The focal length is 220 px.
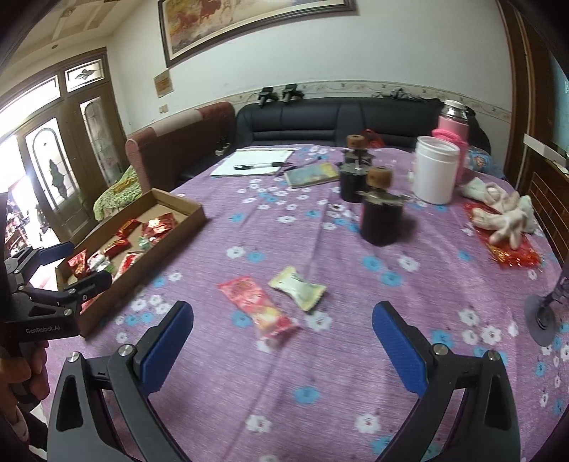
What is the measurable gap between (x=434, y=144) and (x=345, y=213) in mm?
216

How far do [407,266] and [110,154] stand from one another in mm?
3575

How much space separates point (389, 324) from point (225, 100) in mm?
2123

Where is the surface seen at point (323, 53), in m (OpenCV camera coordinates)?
(0.290, -1.339, 1.133)

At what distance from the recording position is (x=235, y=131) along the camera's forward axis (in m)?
1.542

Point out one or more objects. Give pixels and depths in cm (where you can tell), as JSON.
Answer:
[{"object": "glazed doors", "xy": [50, 171]}, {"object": "pink snack pack", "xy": [258, 302], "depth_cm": 21.1}, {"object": "counter", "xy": [320, 384], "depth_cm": 15.4}]

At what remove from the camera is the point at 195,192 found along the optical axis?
18.84 inches

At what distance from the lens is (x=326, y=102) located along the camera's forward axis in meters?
1.238

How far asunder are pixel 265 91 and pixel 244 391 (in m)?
1.785

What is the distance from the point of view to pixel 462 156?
30.5 cm

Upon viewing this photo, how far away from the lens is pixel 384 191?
264 mm

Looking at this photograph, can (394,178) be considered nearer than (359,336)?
No

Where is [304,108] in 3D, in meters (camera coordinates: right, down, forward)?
(0.144, -0.882, 1.277)

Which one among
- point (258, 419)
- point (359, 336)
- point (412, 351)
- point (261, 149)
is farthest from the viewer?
point (261, 149)

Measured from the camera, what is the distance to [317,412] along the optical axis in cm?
13.4

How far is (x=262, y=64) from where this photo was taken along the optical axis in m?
1.338

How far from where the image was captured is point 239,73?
4.736 feet

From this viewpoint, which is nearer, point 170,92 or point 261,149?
point 261,149
